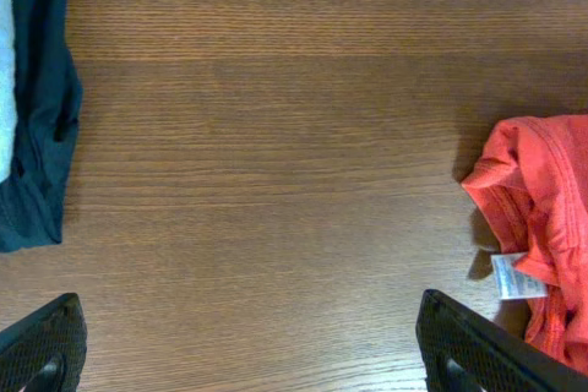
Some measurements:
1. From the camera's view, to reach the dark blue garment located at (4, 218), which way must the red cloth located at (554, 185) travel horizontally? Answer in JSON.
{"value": "left"}
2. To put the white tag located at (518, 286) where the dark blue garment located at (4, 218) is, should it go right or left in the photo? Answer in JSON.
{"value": "left"}
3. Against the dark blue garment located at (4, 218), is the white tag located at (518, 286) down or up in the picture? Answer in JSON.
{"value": "down"}
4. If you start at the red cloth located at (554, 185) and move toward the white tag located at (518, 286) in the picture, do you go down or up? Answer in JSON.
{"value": "down"}
